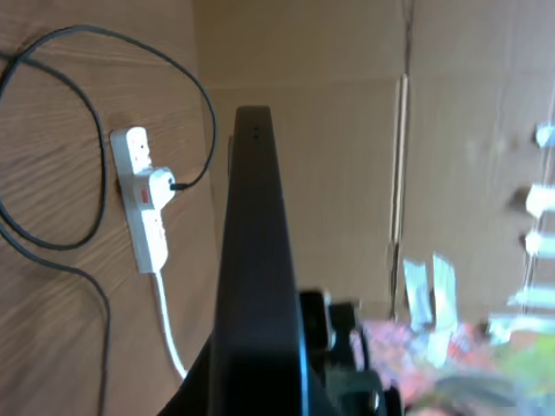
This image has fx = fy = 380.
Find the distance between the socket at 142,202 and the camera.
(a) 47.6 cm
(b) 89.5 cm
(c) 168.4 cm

(a)

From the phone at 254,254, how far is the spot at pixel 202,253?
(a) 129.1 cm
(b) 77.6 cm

(b)

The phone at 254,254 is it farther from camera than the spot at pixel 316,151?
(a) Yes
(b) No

(b)

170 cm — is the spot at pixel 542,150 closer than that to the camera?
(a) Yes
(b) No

(a)

